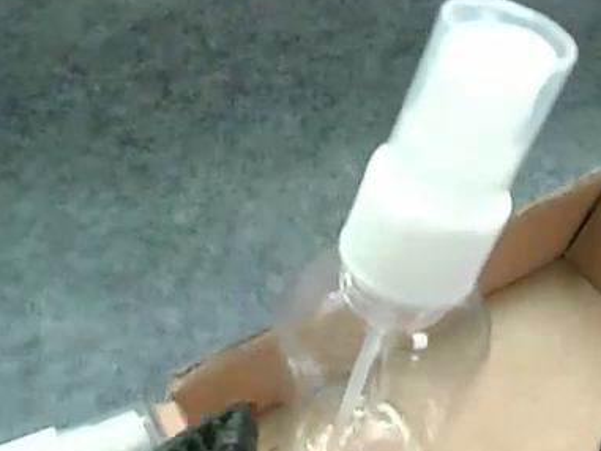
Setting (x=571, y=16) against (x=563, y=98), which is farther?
(x=571, y=16)

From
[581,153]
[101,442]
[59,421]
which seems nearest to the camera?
[101,442]

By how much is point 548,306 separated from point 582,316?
11 mm

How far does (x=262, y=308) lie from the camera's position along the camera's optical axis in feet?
0.771

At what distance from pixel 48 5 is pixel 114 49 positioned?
41 millimetres

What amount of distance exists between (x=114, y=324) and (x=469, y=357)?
5.29 inches

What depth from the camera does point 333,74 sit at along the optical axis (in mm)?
297

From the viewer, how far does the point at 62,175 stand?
0.265 metres

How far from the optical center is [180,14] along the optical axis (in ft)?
1.034

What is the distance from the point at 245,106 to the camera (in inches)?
11.26

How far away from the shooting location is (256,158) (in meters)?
0.271

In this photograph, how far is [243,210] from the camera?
257 millimetres

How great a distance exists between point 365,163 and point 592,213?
0.277 ft

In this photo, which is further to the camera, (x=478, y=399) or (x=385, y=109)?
(x=385, y=109)

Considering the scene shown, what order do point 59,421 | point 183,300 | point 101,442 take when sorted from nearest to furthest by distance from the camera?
point 101,442
point 59,421
point 183,300

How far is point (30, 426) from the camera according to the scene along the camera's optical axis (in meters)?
0.211

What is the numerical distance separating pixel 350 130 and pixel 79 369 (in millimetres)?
134

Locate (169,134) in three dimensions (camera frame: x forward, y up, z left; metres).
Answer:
(0.277, 0.034, 0.050)

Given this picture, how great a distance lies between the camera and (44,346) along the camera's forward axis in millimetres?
226

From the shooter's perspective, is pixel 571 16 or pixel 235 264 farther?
pixel 571 16

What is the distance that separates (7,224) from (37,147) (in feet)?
0.116

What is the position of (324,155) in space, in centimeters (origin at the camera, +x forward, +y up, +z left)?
(27.3, 2.7, -0.9)

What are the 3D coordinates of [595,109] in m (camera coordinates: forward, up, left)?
(0.288, 0.046, -0.118)
